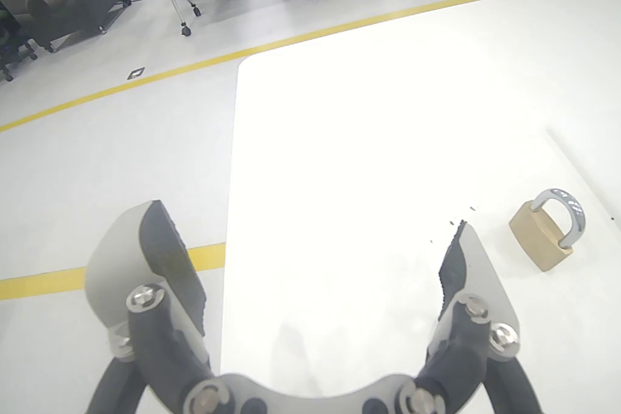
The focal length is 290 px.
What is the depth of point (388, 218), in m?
0.255
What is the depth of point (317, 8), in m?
2.156
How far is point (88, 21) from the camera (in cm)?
288.9
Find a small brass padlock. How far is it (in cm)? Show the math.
Location: (540, 243)
Opposite edges: (531, 200), (571, 253)
Size in the image = √((571 - 531)² + (253 - 200)²) = 66 px
Actual size ≈ 4.7 cm
Depth = focal length · actual size / size in the image = 290 · 4.7 / 66 = 20.7 cm
